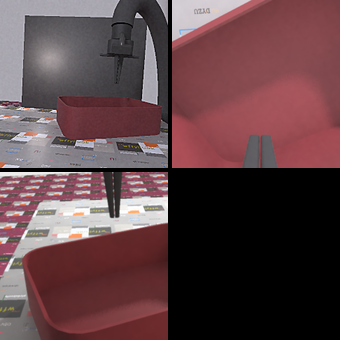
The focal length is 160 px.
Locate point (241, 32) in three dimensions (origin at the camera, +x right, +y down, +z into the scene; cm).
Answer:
(-1.9, -7.0, 22.2)

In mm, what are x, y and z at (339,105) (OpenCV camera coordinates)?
(139, 37, 267)

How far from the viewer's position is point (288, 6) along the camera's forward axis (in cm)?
20.9

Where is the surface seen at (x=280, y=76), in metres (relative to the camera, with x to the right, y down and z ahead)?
(0.037, -0.012, 0.246)

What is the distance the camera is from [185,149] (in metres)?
0.237

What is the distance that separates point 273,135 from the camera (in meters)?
0.289

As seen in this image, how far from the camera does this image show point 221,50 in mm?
231

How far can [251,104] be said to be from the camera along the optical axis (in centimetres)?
26.4

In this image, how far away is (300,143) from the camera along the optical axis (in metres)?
0.285

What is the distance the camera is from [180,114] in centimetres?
26.0

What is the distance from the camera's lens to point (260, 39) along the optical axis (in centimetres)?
22.5

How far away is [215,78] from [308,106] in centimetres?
15.4

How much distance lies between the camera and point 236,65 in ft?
0.786
